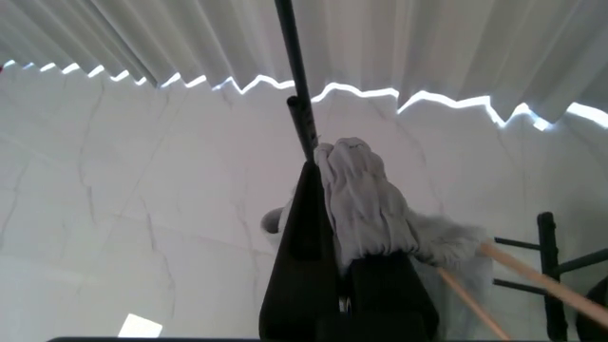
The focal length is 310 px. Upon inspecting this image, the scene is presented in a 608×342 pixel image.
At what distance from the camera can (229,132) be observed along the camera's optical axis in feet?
4.802

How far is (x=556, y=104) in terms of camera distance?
45.44 inches

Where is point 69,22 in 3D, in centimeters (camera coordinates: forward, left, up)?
(146.0, 111.4, 72.2)

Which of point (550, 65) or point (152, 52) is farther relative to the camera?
point (152, 52)

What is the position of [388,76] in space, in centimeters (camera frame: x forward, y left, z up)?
(133.2, -37.1, 41.6)

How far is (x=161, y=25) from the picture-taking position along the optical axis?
4.324 feet

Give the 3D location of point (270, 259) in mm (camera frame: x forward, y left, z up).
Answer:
(1142, 118, -323)

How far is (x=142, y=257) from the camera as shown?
1.231 meters

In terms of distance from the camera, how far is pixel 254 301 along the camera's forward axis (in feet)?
3.591

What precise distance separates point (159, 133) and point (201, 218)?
54.1 centimetres

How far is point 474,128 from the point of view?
4.170 ft

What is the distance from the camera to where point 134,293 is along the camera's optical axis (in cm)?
116.1

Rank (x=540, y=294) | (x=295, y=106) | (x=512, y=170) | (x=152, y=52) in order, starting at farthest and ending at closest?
(x=152, y=52)
(x=512, y=170)
(x=540, y=294)
(x=295, y=106)

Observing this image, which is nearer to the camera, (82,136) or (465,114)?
(465,114)

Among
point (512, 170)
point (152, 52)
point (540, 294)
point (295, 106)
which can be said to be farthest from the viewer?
point (152, 52)

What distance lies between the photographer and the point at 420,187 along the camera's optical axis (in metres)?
1.197

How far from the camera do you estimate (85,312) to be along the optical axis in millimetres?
1151

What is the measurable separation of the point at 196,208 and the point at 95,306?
0.510 metres

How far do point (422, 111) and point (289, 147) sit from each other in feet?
1.977

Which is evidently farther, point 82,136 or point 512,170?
point 82,136

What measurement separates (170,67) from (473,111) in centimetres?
146.6

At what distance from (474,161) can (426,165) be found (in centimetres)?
18.4

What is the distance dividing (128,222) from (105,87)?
890 millimetres
